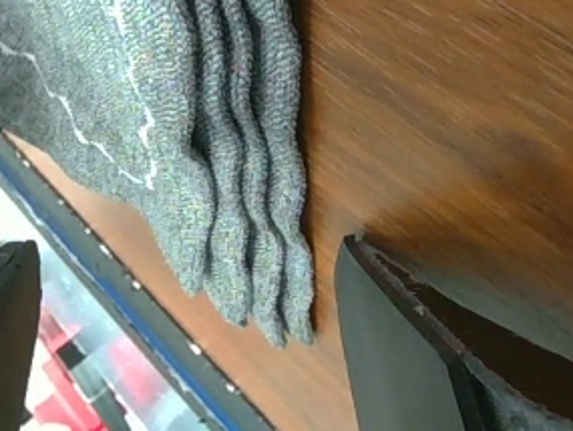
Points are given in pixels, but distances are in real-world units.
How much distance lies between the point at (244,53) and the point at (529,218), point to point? Around 4.9 cm.
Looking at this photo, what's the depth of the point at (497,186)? The camera is 10.6 cm from the point at (497,186).
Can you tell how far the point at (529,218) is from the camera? About 10.6 cm from the camera.
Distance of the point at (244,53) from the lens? 12.4 cm or so.
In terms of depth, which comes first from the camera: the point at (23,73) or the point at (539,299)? The closer one is the point at (539,299).
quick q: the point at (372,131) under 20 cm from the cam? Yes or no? Yes
